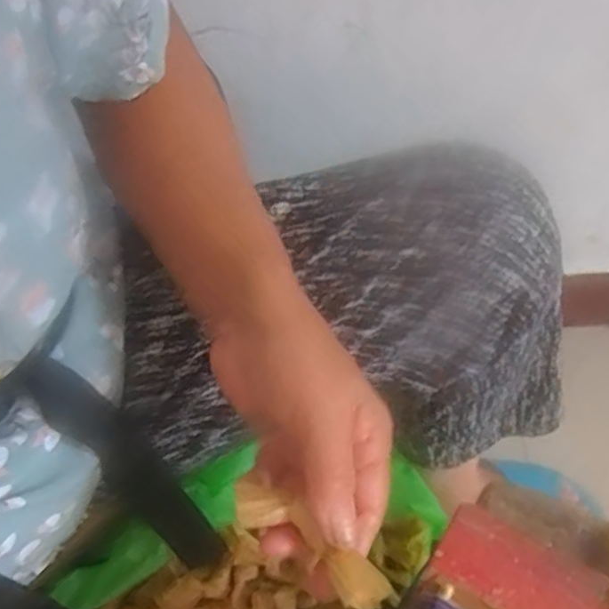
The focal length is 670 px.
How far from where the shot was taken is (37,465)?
330 millimetres

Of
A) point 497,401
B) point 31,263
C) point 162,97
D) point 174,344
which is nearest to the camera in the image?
point 31,263

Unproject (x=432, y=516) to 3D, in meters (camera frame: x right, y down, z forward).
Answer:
(0.096, 0.158, 0.502)

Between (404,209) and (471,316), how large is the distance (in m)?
0.073

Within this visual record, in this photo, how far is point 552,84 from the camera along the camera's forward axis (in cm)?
57.5

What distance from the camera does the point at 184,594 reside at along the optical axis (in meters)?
0.506

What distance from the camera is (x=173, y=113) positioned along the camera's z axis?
360 millimetres

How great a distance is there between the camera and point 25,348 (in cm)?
29.5

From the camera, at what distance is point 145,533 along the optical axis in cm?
48.3

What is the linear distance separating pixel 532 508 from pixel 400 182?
0.181m

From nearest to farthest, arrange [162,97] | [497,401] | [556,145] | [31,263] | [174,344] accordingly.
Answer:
1. [31,263]
2. [162,97]
3. [174,344]
4. [497,401]
5. [556,145]

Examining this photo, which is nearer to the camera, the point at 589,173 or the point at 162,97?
the point at 162,97

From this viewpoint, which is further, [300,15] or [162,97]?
[300,15]

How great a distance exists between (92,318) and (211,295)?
0.272 ft

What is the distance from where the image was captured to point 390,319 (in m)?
0.382

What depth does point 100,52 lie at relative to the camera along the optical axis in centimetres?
31.7

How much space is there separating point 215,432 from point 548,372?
25.5 cm

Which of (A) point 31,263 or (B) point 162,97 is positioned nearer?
(A) point 31,263

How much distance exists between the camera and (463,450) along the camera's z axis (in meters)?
0.550

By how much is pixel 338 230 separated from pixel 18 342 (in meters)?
0.176

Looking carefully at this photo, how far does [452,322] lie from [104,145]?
225 mm

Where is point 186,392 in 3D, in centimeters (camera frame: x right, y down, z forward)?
(-7.2, 5.3, 40.8)

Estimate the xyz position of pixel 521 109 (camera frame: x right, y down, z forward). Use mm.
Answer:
(198, -178, 606)
